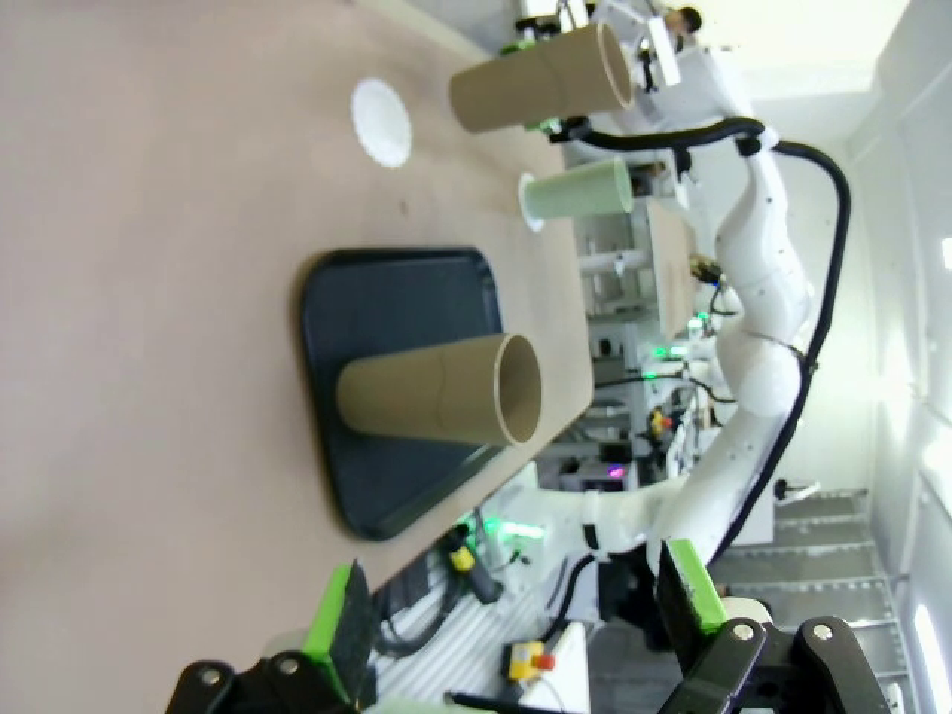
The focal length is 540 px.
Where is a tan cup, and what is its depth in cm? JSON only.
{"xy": [470, 390], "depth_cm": 37.1}
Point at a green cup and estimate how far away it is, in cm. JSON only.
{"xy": [589, 189], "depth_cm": 77.1}
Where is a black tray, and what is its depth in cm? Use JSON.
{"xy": [368, 301], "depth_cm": 49.4}
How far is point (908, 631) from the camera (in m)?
2.994
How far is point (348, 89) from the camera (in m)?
0.478
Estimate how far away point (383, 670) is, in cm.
68.1
